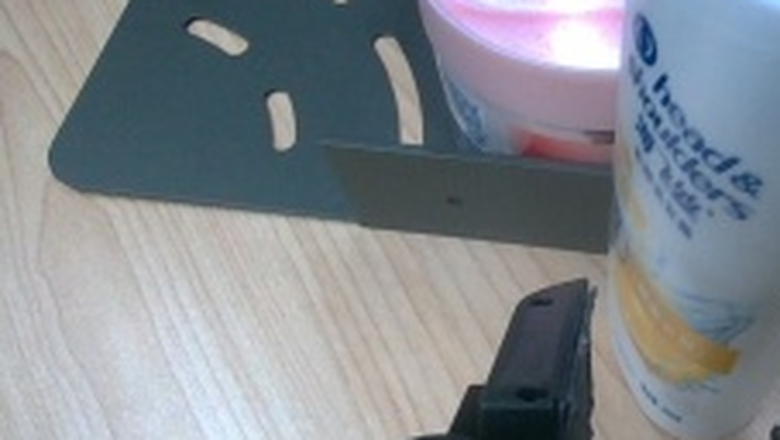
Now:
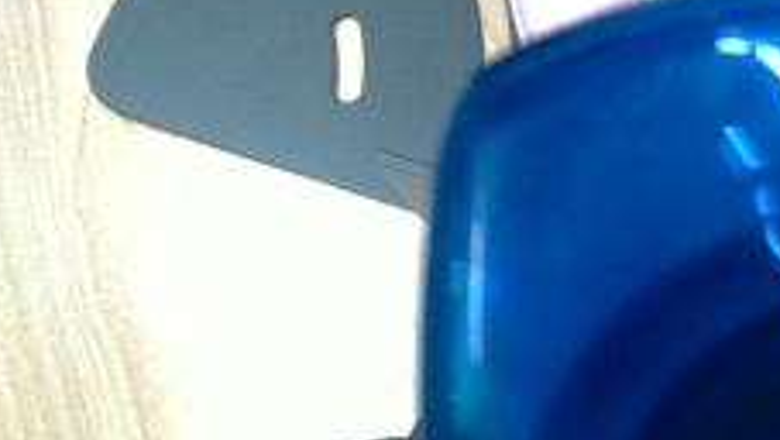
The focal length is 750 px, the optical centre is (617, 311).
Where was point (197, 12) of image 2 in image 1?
[145, 105]
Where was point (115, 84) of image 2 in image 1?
[74, 168]
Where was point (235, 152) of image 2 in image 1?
[187, 203]
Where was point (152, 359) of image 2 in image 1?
[122, 382]
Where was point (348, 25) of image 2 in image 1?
[278, 97]
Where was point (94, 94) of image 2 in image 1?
[55, 178]
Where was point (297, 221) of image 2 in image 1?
[248, 248]
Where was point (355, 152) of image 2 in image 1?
[295, 186]
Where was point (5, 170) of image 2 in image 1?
out of view
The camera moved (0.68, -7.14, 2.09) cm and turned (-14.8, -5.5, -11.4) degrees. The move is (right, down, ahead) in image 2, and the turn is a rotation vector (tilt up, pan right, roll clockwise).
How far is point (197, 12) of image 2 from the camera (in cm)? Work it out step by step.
In image 1: (145, 105)
Lens distortion: small
Without the rotation = (145, 105) rotated by (14.8, 5.5, 11.4) degrees = (260, -199)
Disparity in y = -199 − 12 = -211 px
Pixels from centre = -199 − 311 = -510 px
Depth = (focal length × move down − pixels from centre × move ahead) / disparity = (750 × (-7.14) − (-510) × 2.09) / (-211) = (-5355 − (-1065.9)) / (-211) = -4289.1 / (-211) = 20.3 cm
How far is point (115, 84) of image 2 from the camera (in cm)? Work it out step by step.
In image 1: (74, 168)
Lens distortion: small
Without the rotation = (74, 168) rotated by (14.8, 5.5, 11.4) degrees = (187, -137)
Disparity in y = -137 − 84 = -221 px
Pixels from centre = -137 − 311 = -448 px
Depth = (focal length × move down − pixels from centre × move ahead) / disparity = (750 × (-7.14) − (-448) × 2.09) / (-221) = (-5355 − (-936.32)) / (-221) = -4418.68 / (-221) = 20.0 cm
